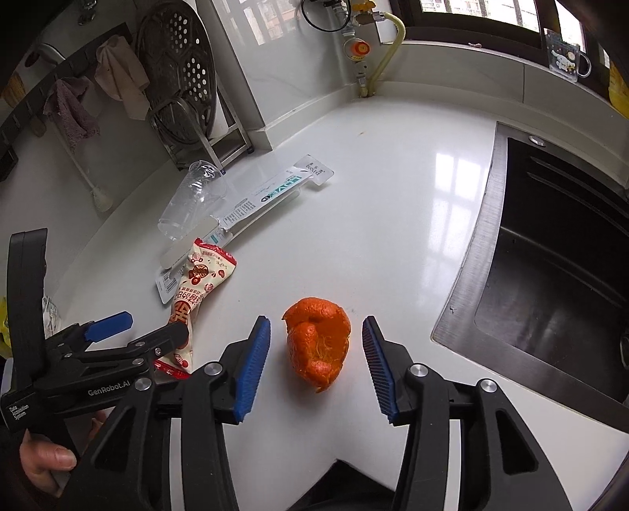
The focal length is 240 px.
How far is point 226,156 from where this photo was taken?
0.361m

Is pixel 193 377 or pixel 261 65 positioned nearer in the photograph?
pixel 193 377

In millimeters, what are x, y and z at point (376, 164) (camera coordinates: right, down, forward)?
(74, -125, 269)

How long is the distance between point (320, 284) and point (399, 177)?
0.510 feet

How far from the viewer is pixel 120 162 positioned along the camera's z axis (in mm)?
362

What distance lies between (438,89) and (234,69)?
0.404 m

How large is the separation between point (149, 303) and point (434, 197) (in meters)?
0.331

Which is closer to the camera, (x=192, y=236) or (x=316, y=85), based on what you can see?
(x=192, y=236)

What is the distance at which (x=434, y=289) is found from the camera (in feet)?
0.525

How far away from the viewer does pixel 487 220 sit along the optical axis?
0.181 meters

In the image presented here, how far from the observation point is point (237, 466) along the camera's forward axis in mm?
116

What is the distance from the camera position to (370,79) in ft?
1.356

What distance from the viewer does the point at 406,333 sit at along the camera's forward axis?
0.147m

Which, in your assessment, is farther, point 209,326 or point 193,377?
point 209,326

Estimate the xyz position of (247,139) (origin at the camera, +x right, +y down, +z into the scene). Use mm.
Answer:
(-120, -227, 373)

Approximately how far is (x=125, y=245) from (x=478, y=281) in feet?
1.676

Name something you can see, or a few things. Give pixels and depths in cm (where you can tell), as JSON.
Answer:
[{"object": "dark sink", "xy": [550, 283]}, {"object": "white counter", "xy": [393, 204], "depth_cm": 22.0}, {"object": "perforated steamer plate", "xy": [177, 79]}, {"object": "orange peel", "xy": [319, 342], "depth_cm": 12.8}]

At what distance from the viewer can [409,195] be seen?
0.223 m
